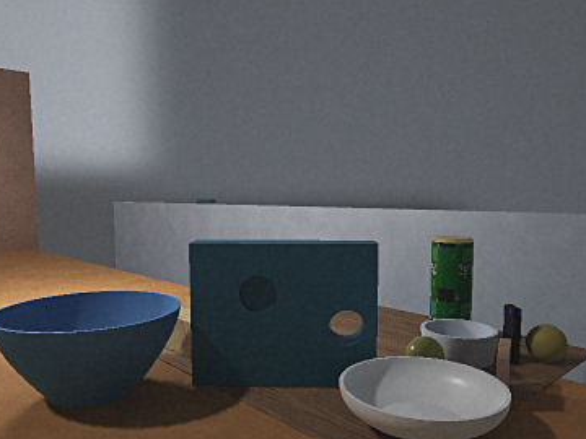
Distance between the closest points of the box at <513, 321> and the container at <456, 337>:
1.1 cm
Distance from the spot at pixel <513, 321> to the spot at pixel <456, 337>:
7.0 cm
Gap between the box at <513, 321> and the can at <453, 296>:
6.1 cm
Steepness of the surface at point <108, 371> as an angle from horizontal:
59 deg
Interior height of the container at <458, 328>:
3.3 cm
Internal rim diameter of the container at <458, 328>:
7.7 cm
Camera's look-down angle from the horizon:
3 deg
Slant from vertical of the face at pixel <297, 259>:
0 deg
